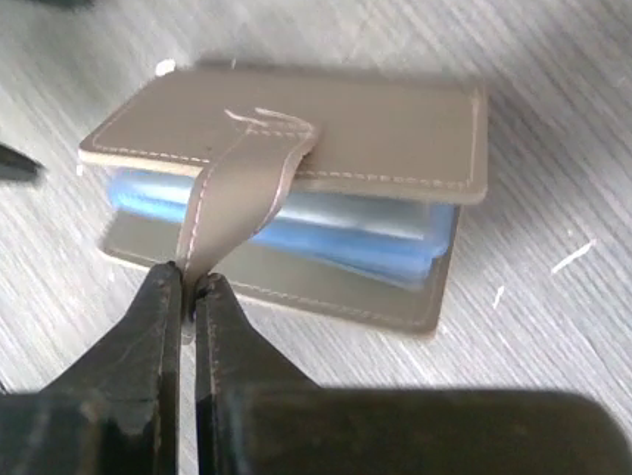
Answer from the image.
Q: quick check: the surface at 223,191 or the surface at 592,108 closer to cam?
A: The surface at 223,191.
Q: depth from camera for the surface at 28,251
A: 28.5 centimetres.
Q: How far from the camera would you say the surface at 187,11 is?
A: 22.5 centimetres.
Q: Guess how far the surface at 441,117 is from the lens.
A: 18.6 centimetres.
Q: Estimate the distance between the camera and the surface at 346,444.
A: 3.4 centimetres.
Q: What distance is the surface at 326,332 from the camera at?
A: 25.2 centimetres.
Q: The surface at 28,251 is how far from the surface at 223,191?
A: 18.7 centimetres.
